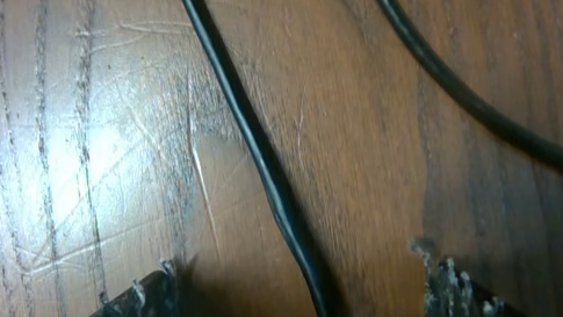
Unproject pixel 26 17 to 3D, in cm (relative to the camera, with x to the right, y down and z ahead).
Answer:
(-6.8, -3.7, 10.2)

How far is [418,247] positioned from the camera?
0.097 m

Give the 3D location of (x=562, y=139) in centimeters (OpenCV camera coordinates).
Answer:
(7.4, -0.5, 9.7)

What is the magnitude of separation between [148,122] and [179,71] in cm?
1.6

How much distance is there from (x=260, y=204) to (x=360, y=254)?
2.9cm

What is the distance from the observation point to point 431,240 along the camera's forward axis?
9.7cm

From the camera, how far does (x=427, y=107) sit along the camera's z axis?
9.8cm

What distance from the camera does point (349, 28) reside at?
0.327 ft

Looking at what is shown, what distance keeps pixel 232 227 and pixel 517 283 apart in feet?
0.249

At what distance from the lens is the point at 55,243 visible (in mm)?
99

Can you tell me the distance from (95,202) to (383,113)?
7.9 cm

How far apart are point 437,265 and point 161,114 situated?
8.2 centimetres

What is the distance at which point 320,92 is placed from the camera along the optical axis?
0.325ft

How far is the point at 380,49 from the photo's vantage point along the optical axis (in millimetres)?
99

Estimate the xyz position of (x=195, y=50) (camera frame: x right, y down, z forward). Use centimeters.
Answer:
(-2.2, -2.8, 10.0)

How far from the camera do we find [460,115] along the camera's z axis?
98 millimetres

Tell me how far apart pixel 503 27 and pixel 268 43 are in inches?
2.45

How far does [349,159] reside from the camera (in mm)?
98
